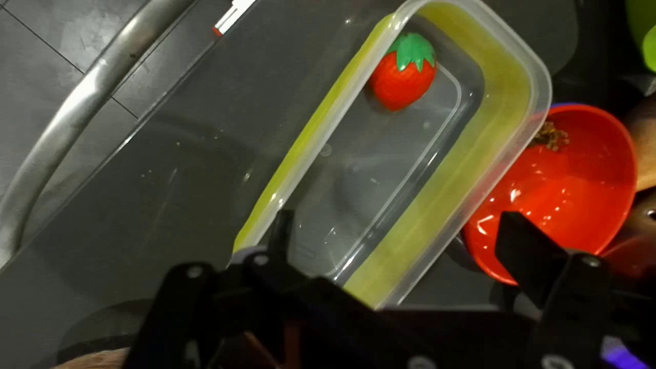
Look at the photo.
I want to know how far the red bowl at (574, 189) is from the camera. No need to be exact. About 32 centimetres
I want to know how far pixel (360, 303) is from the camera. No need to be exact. About 9 centimetres
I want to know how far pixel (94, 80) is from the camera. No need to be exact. About 30 centimetres
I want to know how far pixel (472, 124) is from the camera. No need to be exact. About 29 centimetres
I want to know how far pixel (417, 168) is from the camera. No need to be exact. About 30 centimetres
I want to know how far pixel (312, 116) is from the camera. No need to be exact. About 27 centimetres
